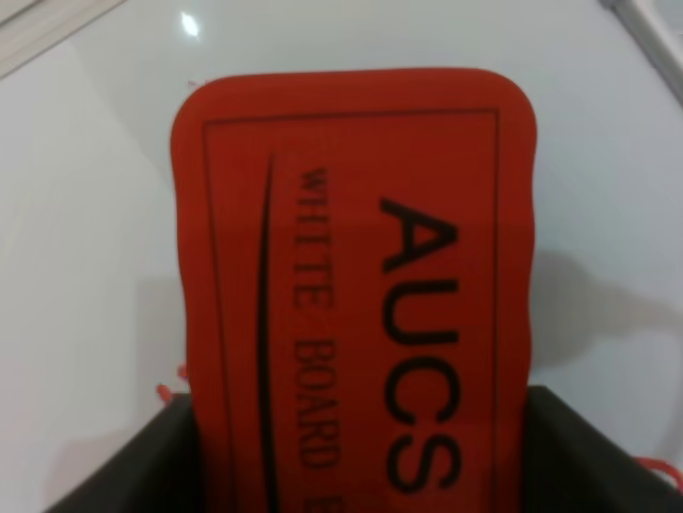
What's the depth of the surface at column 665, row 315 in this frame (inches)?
6.3 inches

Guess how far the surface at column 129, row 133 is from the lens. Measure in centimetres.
15.2 centimetres

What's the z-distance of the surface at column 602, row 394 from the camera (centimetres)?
15.9 centimetres

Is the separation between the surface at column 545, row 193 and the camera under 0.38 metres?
yes

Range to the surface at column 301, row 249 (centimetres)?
8.9 centimetres

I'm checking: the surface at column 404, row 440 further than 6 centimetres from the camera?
yes

